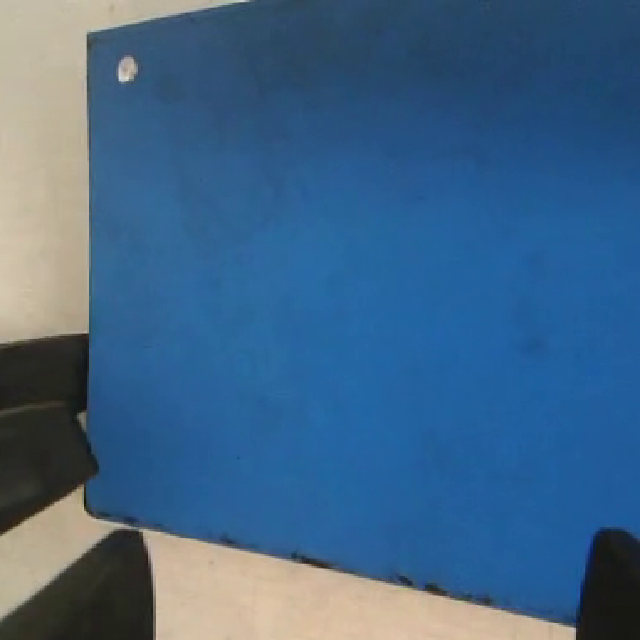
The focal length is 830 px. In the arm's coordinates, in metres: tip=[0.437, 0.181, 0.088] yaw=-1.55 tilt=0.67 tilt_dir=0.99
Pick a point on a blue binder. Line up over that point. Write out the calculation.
Blue binder: at (425, 247)
Spot straight below the gripper: (554, 513)
Error right in the image ≈ -0.032 m
Error up in the image ≈ 0.062 m
Image right, in the arm's axes = (cos(yaw), sin(yaw)) = (cos(-1.55), sin(-1.55)) = (0.021, -1.000)
Image up, in the arm's axes = (-sin(yaw), cos(yaw)) = (1.000, 0.021)
Move = error right × image right + error up × image up = -0.032 × (0.021, -1.000) + 0.062 × (1.000, 0.021) = (0.061, 0.033) m
Target = tip + move = (0.437, 0.181) + (0.061, 0.033) = (0.498, 0.214) m
Length of the move = √(0.061² + 0.033²) = 0.069 m
Lined up already (within 0.02 m)? 0.069 ≥ 0.02, so no
